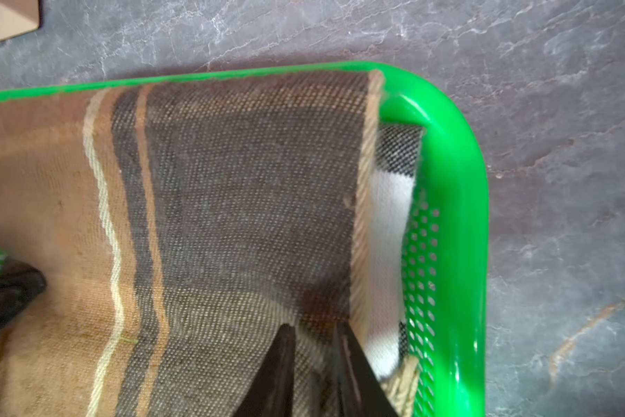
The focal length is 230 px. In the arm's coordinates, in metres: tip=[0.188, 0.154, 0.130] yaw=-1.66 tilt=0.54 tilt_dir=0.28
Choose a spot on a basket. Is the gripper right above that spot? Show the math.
Basket: at (458, 180)
Going straight down, the gripper lands at: (341, 271)
Offset right in the picture ≈ 0.065 m
Offset up in the picture ≈ 0.064 m
Picture right, in the arm's axes = (cos(yaw), sin(yaw)) = (cos(-1.66), sin(-1.66)) = (-0.089, -0.996)
Picture up, in the arm's axes = (-sin(yaw), cos(yaw)) = (0.996, -0.089)
Move = offset right × picture right + offset up × picture up = 0.065 × (-0.089, -0.996) + 0.064 × (0.996, -0.089) = (0.058, -0.070) m
New position = tip + move = (0.188, 0.154) + (0.058, -0.070) = (0.246, 0.084) m
Distance to move = √(0.058² + (-0.070)²) = 0.091 m
Lined up (within 0.02 m)? 0.091 ≥ 0.02, so no
